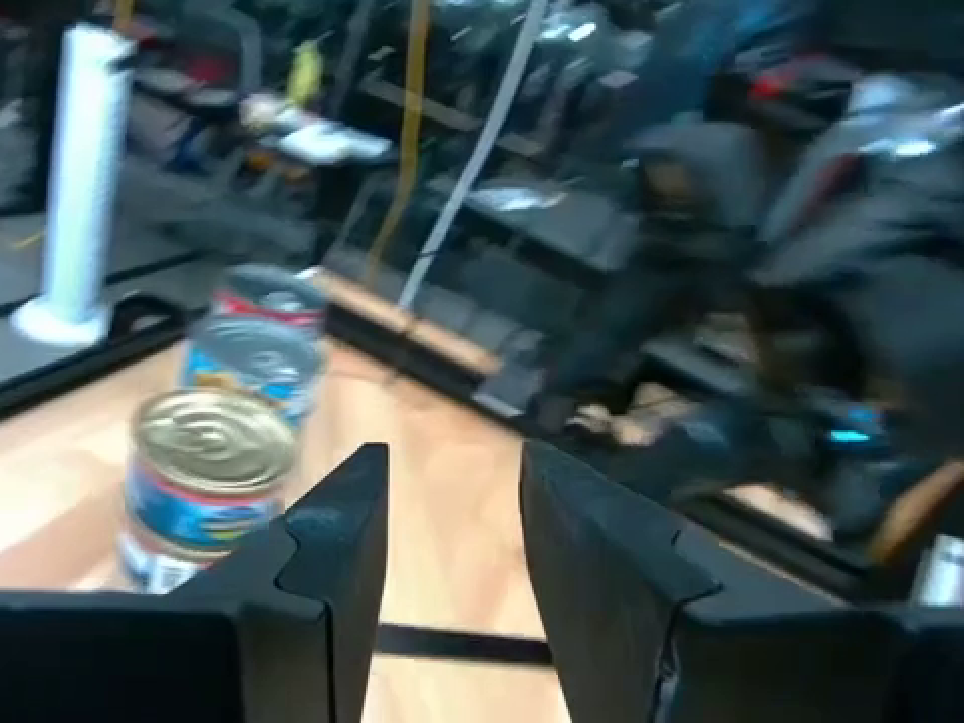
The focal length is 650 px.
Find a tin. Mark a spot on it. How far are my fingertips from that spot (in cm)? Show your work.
Where the fingertips would meet: pixel (447, 482), depth ≈ 11.0 cm
Tin: pixel (250, 354), depth ≈ 40.3 cm
Forward = object depth − fingertip depth = 40.3 − 11.0 = 29.3 cm
Right of the fingertips ≈ -9.5 cm
Down from the fingertips ≈ -2.8 cm
Distance = √(forward² + right² + down²) = √(29.3² + (-9.5)² + (-2.8)²) = 30.9 cm
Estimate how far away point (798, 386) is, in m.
0.250
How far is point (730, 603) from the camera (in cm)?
5.9
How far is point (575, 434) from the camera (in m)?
0.709
